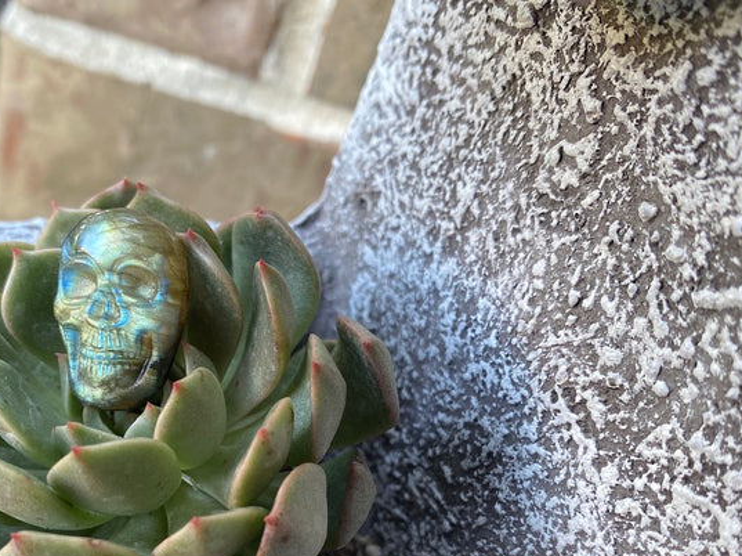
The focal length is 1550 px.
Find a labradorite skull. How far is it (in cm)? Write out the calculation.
Position in the image: (120, 306)
Endpoints: (115, 408), (125, 210)
Apparent span = √((125 − 115)² + (408 − 210)²) = 198 px
Actual span ≈ 3.1 cm
Depth = focal length × actual span / apparent span = 1550 × 3.1 / 198 = 24.3 cm
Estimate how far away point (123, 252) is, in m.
0.240
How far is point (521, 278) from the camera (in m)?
0.247
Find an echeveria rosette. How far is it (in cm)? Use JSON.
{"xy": [134, 476], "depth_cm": 23.4}
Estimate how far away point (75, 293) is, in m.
0.244
